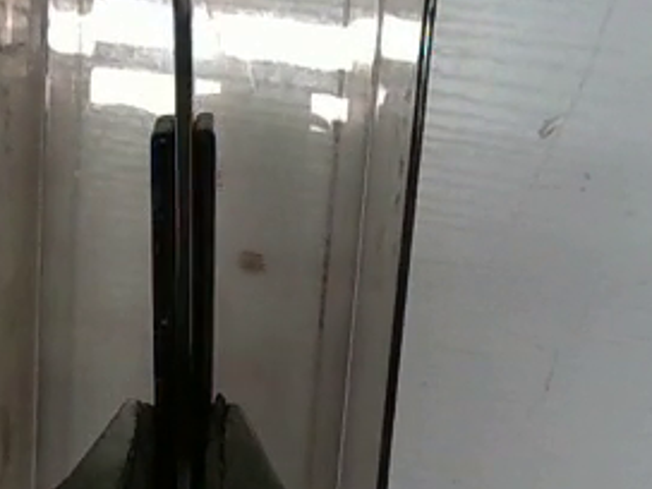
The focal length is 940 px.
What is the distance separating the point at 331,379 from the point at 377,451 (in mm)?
23

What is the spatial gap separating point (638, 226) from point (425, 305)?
0.052m

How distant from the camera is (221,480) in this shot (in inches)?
4.15

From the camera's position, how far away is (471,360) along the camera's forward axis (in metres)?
0.227

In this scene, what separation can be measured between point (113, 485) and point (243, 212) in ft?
0.382

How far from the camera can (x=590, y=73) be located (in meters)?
0.222

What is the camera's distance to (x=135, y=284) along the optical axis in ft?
0.709

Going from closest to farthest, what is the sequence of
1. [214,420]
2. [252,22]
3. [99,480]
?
[99,480], [214,420], [252,22]

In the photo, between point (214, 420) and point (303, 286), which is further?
point (303, 286)

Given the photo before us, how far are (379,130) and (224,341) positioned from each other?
5.9cm

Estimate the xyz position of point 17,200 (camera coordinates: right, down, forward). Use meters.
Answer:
(-0.071, -0.010, 0.213)

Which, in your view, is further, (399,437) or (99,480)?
(399,437)

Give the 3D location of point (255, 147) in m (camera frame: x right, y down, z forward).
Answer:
(-0.016, -0.021, 0.212)

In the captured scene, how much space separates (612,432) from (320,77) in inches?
4.35

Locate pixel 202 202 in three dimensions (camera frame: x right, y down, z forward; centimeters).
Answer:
(-1.8, -0.6, 13.3)

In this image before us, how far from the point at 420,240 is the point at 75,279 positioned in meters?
0.081

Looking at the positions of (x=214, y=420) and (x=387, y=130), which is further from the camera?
(x=387, y=130)

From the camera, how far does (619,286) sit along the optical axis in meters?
0.228

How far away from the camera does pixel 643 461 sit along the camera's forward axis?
0.234 m

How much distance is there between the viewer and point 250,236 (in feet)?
0.701

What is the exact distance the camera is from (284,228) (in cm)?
21.4

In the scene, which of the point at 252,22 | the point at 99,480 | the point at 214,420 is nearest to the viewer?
the point at 99,480

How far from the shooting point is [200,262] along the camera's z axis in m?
0.133
